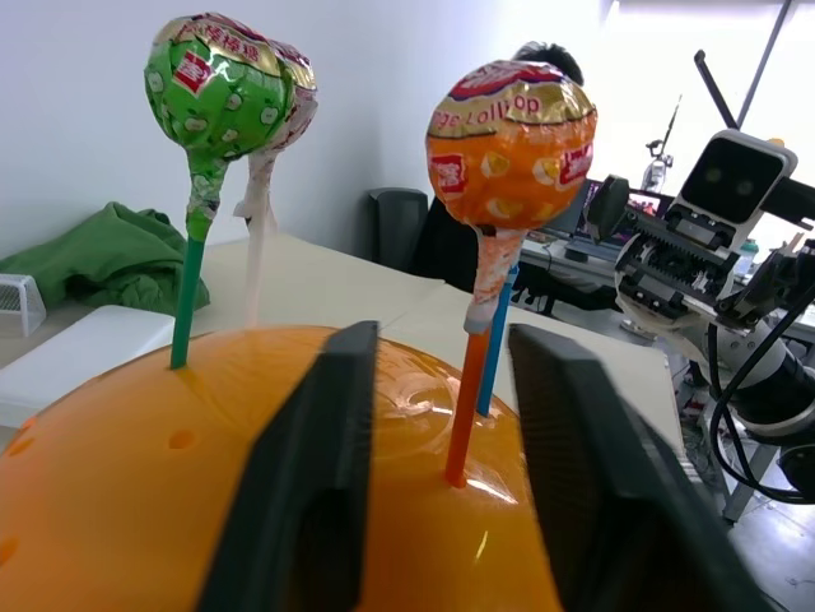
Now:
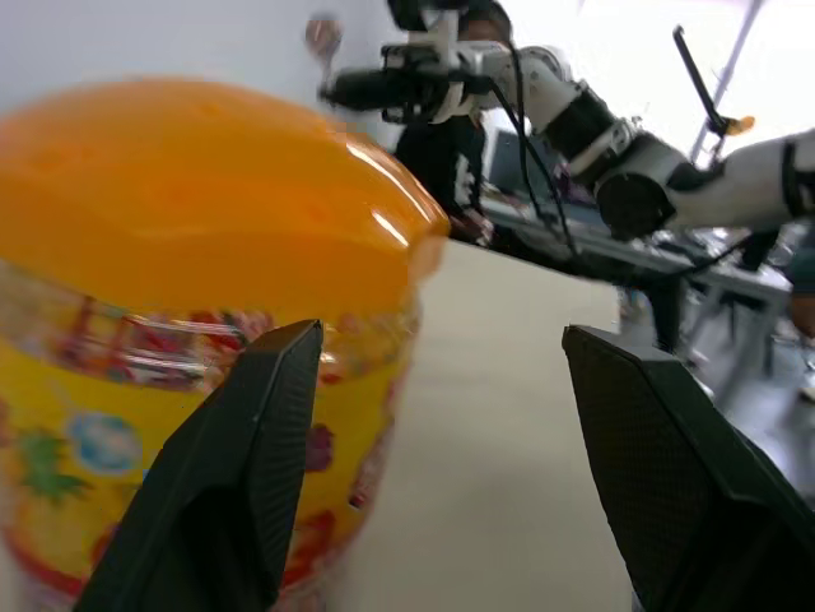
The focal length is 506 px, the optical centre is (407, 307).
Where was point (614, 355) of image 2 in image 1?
on the gripper
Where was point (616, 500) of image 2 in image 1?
on the gripper
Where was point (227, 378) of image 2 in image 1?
on the gripper
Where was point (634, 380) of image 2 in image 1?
on the gripper
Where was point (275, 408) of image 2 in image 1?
on the gripper
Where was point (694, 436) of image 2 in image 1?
on the gripper
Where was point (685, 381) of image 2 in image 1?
on the gripper
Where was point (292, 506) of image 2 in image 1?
on the gripper
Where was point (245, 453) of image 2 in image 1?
on the gripper
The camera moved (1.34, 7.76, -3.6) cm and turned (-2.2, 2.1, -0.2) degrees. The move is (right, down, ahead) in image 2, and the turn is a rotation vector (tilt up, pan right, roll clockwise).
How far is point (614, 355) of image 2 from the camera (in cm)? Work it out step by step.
In image 1: it moves with the camera, so can't triangulate
Depth by eye ≈ 8.3 cm
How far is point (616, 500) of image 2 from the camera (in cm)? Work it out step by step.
In image 1: it moves with the camera, so can't triangulate
Depth by eye ≈ 7.9 cm
